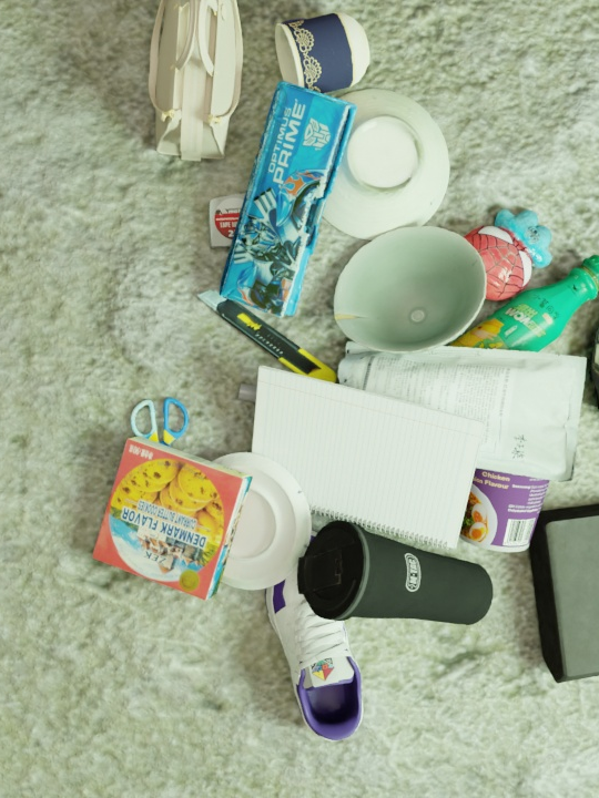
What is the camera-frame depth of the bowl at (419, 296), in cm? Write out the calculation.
Opposite edges: (335, 288), (486, 288)
Real span across the view ≈ 17.3 cm
Span in pixels = 486 - 335 = 151 px
Focal length ≈ 1020 px
Depth = focal length * real span / span in pixels = 1020 * 17.3 / 151 = 116.9 cm
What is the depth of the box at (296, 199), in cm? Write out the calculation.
Opposite edges: (320, 92), (254, 308)
Real span across the view ≈ 24.6 cm
Span in pixels = sqrt((320 - 254)^2 + (308 - 92)^2) = 226 px
Depth = focal length * real span / span in pixels = 1020 * 24.6 / 226 = 111.0 cm
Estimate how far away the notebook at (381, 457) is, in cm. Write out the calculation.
Opposite edges: (251, 430), (469, 490)
Real span across the view ≈ 24.6 cm
Span in pixels = sqrt((469 - 251)^2 + (490 - 430)^2) = 226 px
Depth = focal length * real span / span in pixels = 1020 * 24.6 / 226 = 111.0 cm
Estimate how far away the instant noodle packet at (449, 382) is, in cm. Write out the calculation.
Opposite edges: (336, 376), (582, 401)
Real span across the view ≈ 27.2 cm
Span in pixels = sqrt((582 - 336)^2 + (401 - 376)^2) = 247 px
Depth = focal length * real span / span in pixels = 1020 * 27.2 / 247 = 112.3 cm
